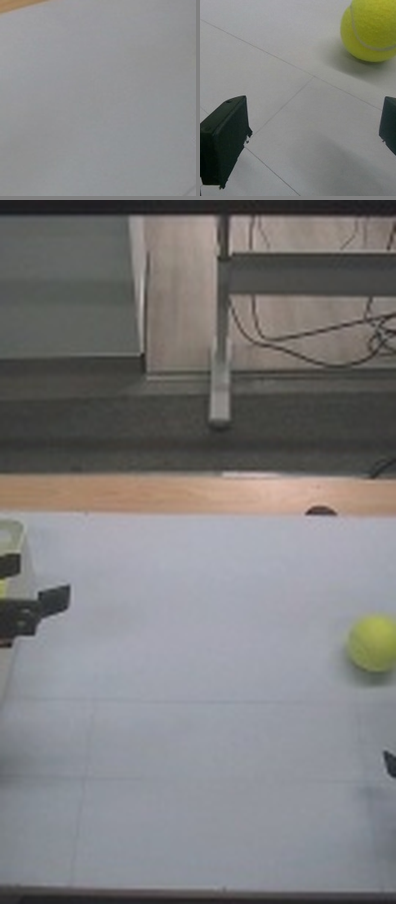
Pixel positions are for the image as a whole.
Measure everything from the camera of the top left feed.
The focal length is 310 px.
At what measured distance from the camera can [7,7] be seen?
0.44 metres

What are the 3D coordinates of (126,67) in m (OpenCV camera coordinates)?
(0.033, -0.037, 0.383)

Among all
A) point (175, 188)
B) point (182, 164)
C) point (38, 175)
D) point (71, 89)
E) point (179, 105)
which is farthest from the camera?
point (179, 105)

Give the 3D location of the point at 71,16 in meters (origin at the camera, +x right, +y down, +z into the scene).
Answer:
(-0.038, -0.112, 0.425)

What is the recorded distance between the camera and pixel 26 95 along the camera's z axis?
312mm

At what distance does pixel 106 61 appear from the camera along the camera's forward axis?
0.38 meters

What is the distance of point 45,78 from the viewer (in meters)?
0.34

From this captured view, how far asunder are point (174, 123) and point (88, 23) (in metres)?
0.18

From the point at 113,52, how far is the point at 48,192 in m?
0.21

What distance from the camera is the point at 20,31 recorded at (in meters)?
0.38

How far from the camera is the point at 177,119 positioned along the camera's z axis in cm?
34.5

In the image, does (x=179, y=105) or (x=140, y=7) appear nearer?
(x=179, y=105)

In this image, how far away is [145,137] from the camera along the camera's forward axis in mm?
317

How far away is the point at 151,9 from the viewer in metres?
0.49

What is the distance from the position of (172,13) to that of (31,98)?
0.29 meters

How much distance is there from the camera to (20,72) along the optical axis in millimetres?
331

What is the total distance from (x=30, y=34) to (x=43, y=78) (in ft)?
0.25

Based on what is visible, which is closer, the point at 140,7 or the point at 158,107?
the point at 158,107

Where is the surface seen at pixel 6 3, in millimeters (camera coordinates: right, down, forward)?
(-136, -140, 447)

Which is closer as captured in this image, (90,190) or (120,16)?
(90,190)

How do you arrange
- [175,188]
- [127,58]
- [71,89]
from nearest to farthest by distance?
[175,188] → [71,89] → [127,58]

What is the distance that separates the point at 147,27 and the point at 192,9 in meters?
0.12

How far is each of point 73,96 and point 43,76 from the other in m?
0.04
